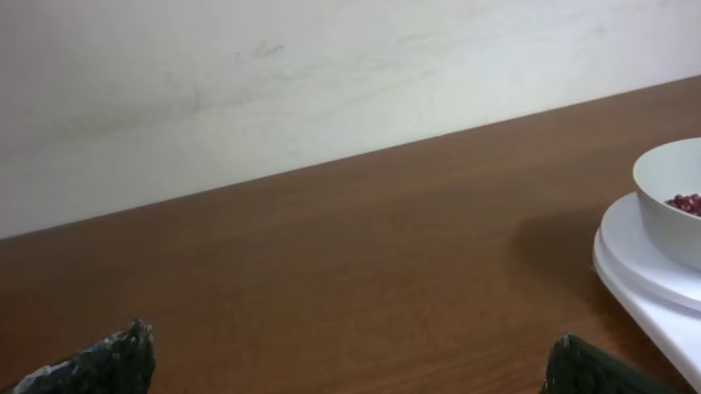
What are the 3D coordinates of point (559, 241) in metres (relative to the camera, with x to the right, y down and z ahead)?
(0.185, 0.039, 0.371)

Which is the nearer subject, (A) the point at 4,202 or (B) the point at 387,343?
(B) the point at 387,343

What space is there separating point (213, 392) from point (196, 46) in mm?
424

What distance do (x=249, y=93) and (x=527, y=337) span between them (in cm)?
45.6

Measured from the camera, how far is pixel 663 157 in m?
0.304

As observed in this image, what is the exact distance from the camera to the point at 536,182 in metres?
0.463

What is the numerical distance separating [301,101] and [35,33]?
0.332 meters

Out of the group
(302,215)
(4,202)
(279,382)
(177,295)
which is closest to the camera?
(279,382)

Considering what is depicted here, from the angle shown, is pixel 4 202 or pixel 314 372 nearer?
pixel 314 372

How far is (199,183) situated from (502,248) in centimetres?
44.2

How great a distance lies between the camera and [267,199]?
567mm

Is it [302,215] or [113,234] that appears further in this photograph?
[113,234]

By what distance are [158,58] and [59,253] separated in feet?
0.938

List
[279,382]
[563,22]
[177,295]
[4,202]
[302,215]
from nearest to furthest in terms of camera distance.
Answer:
[279,382] < [177,295] < [302,215] < [563,22] < [4,202]

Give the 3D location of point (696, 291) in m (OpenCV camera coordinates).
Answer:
(0.208, 0.056, 0.247)

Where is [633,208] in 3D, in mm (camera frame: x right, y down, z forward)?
(219, 9, 321)

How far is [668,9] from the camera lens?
57.7cm

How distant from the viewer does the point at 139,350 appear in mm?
89

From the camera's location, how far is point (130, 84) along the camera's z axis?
0.561 meters

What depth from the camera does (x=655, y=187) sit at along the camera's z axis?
0.305 metres

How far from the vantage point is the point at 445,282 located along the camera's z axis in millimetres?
359

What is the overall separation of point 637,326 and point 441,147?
360 millimetres

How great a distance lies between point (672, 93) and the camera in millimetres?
589
